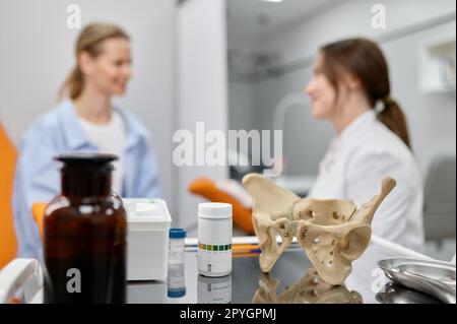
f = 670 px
Depth-wise, which is further back, the bone model at pixel (312, 227) or the amber glass bottle at pixel (85, 235)?
[A] the amber glass bottle
[B] the bone model
=> B
Tell me how long the pill container lid at pixel (214, 210) is, end to end.
[A] 2 centimetres
[B] 9 centimetres
[C] 1 centimetre
[D] 4 centimetres
=> D
How much does the black bottle cap at pixel (86, 160) measure along its longest side?
[A] 3 centimetres
[B] 7 centimetres
=> B
What is the depth value of the pill container lid at pixel (214, 210)?
[A] 139 centimetres
[B] 92 centimetres
=> B
Would the amber glass bottle at pixel (85, 235) go between two walls 4.3 centimetres apart?
[A] No
[B] Yes
=> A
Give me the depth of the black bottle cap at pixel (86, 160).
[A] 209 centimetres
[B] 148 centimetres
[C] 105 centimetres
[D] 74 centimetres
=> D
